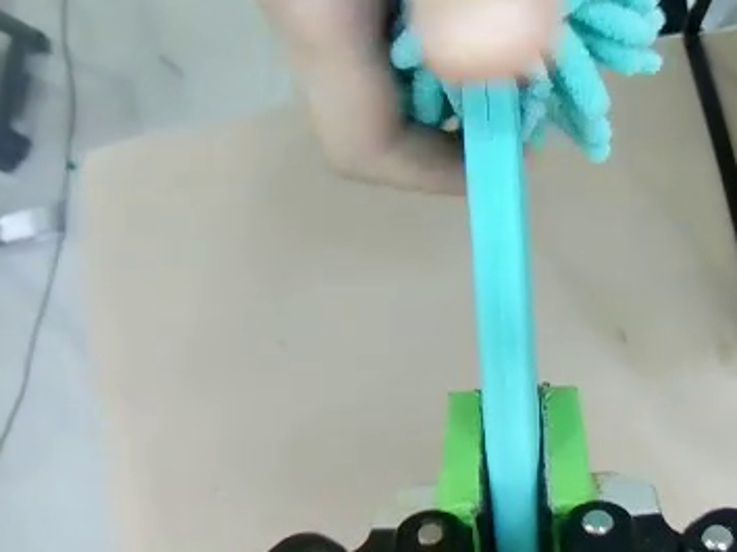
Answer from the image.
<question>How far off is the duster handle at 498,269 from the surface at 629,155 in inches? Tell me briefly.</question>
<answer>I get 12.6 inches.</answer>
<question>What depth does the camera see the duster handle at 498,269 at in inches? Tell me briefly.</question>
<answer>Depth: 4.8 inches.</answer>
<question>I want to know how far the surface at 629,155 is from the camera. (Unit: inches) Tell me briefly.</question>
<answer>That's 16.0 inches.</answer>
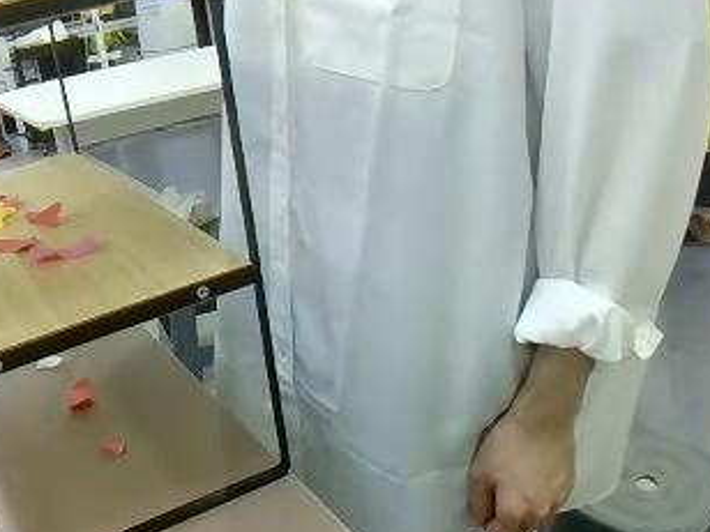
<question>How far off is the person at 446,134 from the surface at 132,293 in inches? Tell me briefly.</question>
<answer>I get 9.0 inches.</answer>
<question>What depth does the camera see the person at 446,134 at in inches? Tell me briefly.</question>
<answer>Depth: 21.6 inches.</answer>
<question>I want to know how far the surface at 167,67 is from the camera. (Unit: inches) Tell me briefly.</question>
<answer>That's 92.8 inches.</answer>
